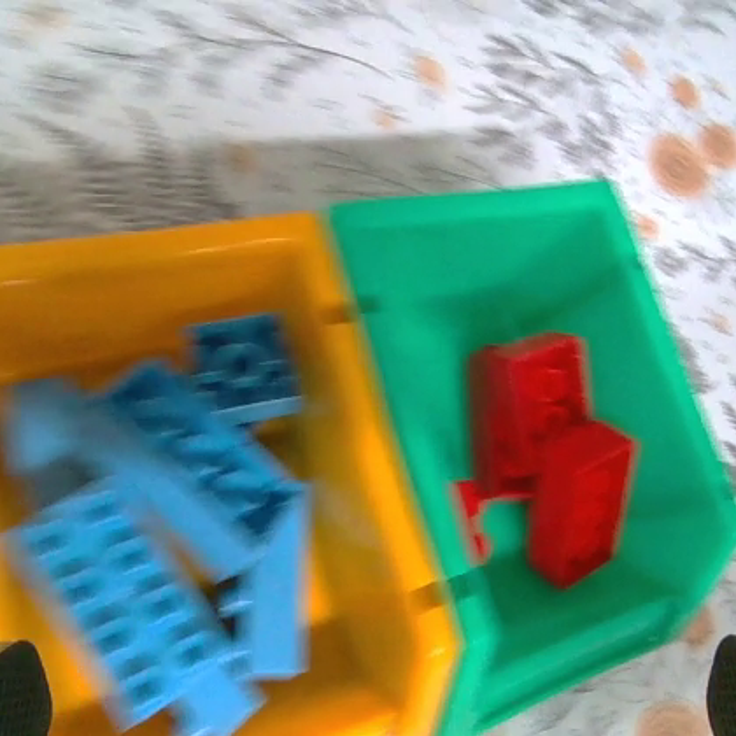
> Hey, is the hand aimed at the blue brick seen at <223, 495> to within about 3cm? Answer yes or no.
No.
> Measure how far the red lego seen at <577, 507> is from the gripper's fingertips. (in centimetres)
Around 18.1cm.
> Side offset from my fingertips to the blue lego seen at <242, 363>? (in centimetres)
4.3cm left.
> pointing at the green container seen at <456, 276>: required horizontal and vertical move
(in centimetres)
3.5cm right, 0.4cm up.
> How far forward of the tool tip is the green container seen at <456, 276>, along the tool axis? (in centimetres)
Around 20.7cm.
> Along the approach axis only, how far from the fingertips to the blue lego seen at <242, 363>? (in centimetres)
Around 14.4cm.
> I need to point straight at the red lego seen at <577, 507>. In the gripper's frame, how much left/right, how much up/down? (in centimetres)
7.8cm right, 6.9cm down.
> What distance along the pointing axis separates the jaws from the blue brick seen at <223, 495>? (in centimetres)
Around 10.7cm.
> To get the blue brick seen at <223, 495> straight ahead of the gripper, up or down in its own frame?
Down.
